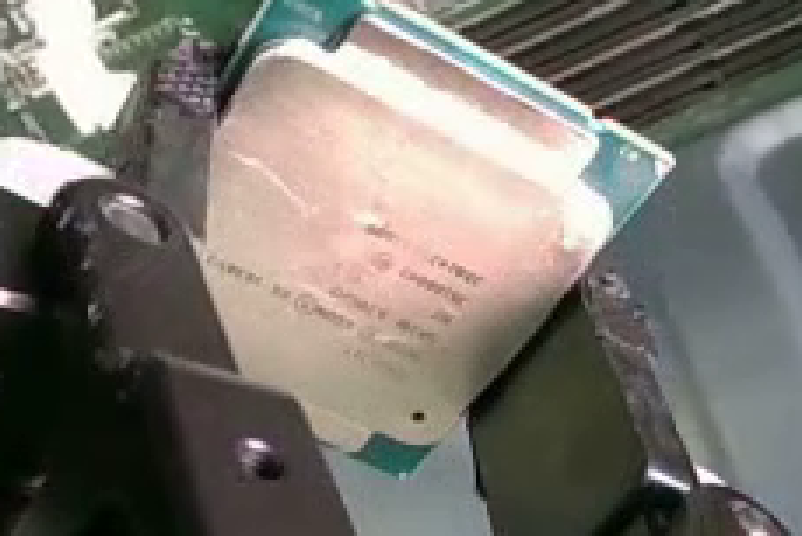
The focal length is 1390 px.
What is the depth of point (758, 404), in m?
0.240
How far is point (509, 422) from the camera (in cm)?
15.5
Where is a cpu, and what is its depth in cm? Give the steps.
Pixel: (390, 268)
Endpoints: (230, 72), (535, 330)
Span in the image = √((535 - 230)² + (330 - 72)²) = 399 px
Physical span ≈ 4.5 cm
Distance = focal length × physical span / span in the image = 1390 × 4.5 / 399 = 15.7 cm
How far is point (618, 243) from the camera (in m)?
0.292
